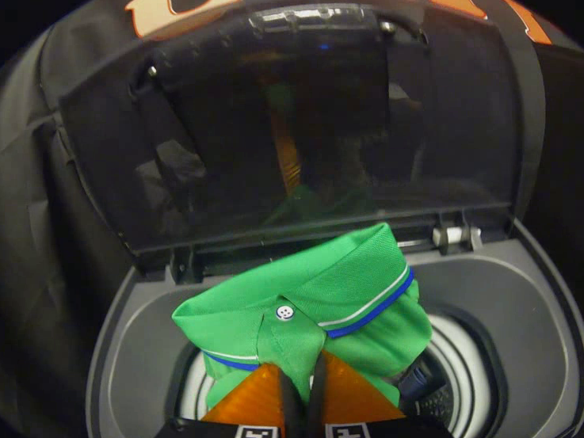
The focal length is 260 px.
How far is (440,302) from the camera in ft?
0.53

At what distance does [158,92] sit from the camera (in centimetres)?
14.8

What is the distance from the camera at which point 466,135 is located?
142 mm

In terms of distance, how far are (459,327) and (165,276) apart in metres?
0.25

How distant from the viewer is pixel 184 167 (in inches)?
6.88

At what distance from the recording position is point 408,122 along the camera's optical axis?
14.7cm

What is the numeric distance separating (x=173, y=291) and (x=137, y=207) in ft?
0.28

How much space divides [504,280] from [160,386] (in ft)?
0.92

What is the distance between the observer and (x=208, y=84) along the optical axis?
146mm

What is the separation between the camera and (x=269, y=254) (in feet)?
0.63

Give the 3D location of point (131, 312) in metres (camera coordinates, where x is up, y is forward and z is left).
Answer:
(-0.080, 0.166, 0.130)

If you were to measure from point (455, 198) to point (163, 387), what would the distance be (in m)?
0.28

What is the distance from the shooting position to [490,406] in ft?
0.31

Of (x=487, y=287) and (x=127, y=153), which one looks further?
(x=127, y=153)

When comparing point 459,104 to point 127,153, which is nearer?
point 459,104

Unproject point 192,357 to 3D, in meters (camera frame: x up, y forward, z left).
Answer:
(-0.134, 0.183, 0.089)
